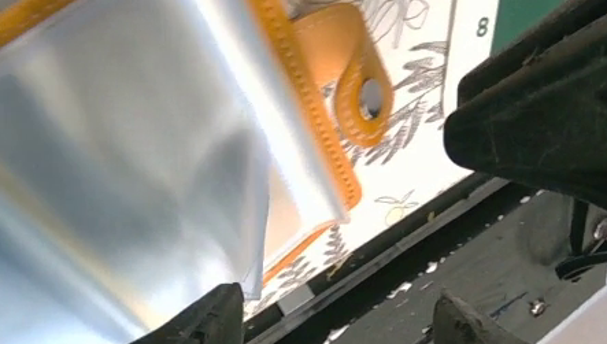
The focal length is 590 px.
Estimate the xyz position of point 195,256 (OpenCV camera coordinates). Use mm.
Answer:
(-29, 23, 158)

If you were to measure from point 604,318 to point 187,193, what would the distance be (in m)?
0.347

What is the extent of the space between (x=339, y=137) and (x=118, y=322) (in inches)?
3.21

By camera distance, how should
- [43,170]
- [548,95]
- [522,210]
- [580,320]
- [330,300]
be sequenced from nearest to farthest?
1. [548,95]
2. [43,170]
3. [330,300]
4. [522,210]
5. [580,320]

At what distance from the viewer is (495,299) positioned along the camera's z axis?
284mm

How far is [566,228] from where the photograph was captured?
0.292 m

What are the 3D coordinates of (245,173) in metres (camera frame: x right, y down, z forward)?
(-0.015, 0.001, 0.156)

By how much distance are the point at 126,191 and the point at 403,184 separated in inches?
4.16

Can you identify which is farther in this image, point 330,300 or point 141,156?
point 330,300

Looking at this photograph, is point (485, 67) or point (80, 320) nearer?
point (485, 67)

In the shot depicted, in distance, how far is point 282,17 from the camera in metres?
0.149

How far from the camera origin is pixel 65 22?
0.386 feet

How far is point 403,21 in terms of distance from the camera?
0.180 meters

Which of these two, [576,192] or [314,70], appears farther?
[314,70]

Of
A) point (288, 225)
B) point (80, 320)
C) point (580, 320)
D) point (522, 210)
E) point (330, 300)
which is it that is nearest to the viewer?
point (80, 320)

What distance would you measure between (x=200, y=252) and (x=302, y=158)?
38 millimetres

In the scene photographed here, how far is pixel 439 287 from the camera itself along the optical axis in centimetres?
25.3

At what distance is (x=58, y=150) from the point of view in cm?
12.7

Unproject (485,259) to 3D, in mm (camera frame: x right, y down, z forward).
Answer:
(84, 40, 263)

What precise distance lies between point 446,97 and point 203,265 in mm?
102

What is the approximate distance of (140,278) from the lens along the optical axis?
6.01 inches

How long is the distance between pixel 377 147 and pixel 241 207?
59 mm

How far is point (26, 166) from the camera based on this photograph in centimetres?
12.6
